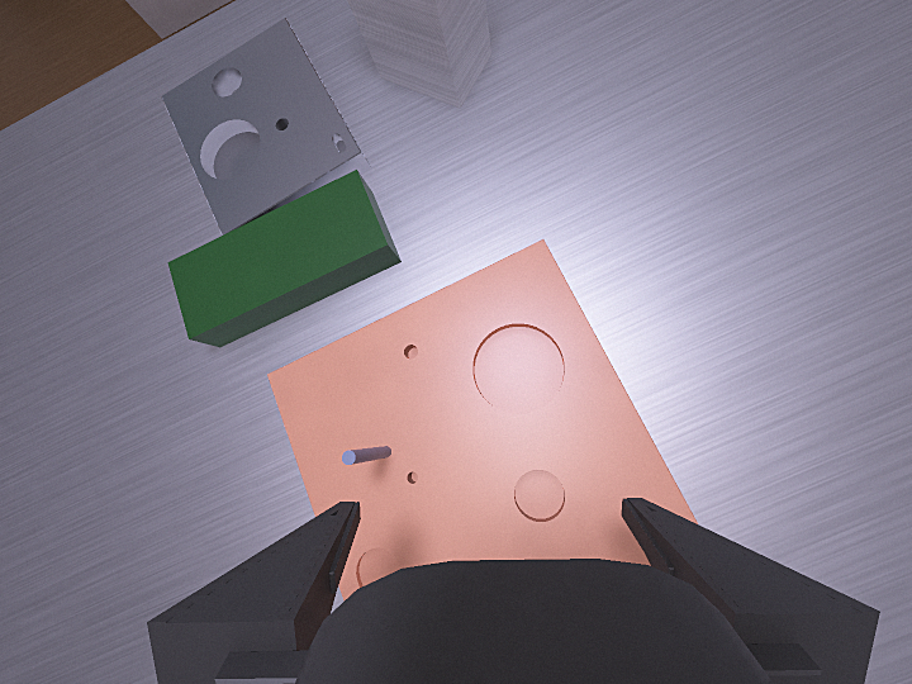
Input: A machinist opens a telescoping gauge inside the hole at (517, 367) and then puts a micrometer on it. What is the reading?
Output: 40 millimetres.
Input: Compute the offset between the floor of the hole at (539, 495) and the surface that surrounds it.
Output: 7 millimetres.
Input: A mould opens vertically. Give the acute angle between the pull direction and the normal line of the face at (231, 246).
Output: 0°.
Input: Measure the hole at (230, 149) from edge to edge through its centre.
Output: 36 millimetres.
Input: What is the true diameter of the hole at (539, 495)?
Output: 21 millimetres.
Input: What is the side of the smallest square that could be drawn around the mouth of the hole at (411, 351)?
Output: 7 millimetres.
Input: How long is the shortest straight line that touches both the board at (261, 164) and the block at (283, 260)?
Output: 6 millimetres.
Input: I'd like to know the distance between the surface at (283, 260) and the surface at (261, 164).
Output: 62 millimetres.
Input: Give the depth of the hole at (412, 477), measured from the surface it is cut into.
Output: 7 millimetres.
